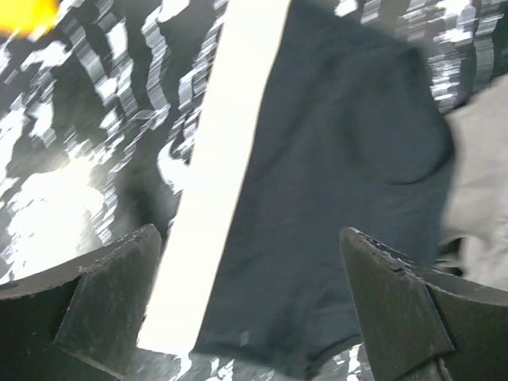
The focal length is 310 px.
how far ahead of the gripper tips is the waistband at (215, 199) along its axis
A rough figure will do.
~0.06 m

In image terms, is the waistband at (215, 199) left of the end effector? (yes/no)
yes

